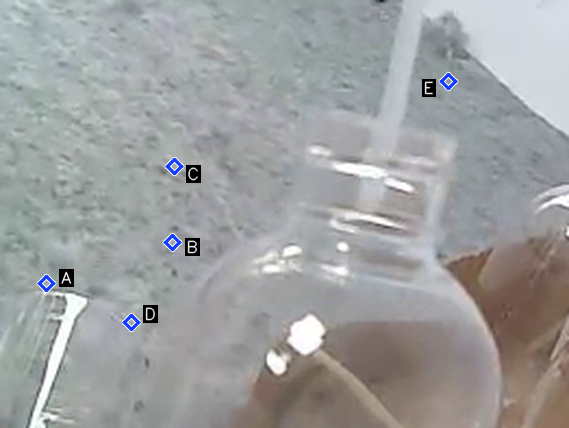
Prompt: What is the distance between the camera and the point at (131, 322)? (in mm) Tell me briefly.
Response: Approximately 311 millimetres.

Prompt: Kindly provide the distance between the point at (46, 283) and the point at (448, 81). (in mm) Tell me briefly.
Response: I'd say 313 millimetres.

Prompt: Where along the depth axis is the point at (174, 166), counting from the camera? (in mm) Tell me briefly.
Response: Roughly 390 millimetres.

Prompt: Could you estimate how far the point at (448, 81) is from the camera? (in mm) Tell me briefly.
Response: Roughly 557 millimetres from the viewpoint.

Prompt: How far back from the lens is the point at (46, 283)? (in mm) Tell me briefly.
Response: 312 millimetres, roughly.

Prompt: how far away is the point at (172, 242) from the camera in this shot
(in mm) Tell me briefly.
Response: It's about 351 millimetres away.

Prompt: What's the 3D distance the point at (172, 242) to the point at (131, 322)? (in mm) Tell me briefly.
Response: I'd say 48 millimetres.

